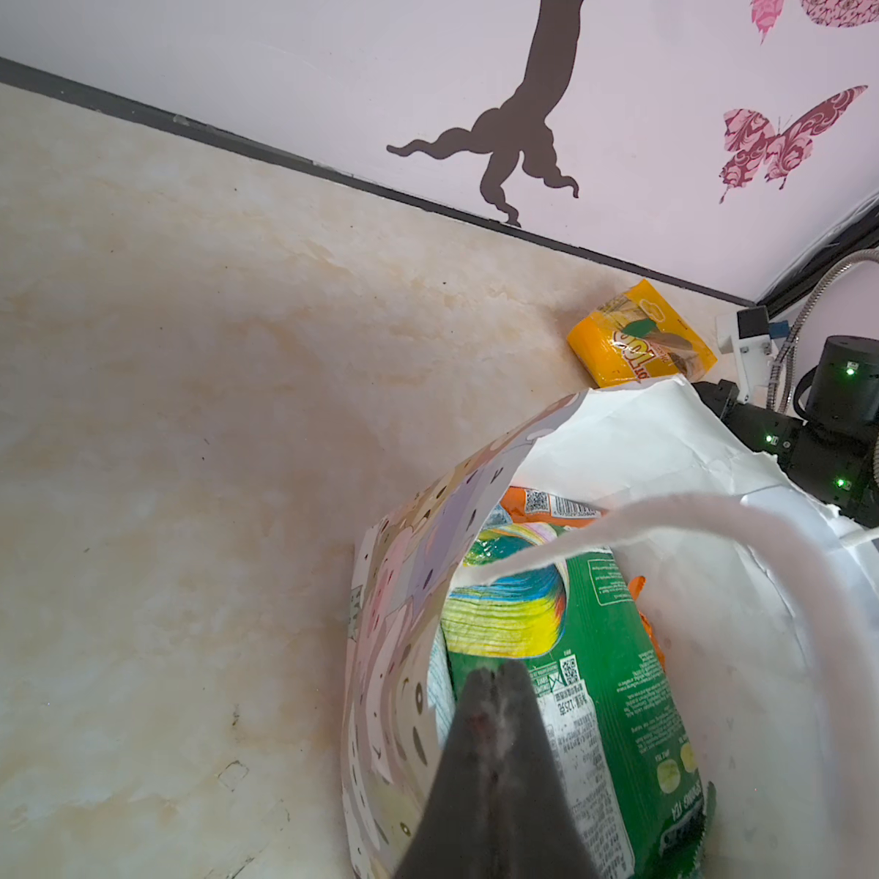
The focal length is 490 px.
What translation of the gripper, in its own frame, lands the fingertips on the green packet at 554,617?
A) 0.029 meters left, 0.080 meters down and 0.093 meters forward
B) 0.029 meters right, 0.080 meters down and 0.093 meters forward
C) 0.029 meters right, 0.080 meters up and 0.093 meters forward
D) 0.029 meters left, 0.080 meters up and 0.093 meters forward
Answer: B)
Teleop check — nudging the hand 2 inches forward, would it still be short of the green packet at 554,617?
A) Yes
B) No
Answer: A)
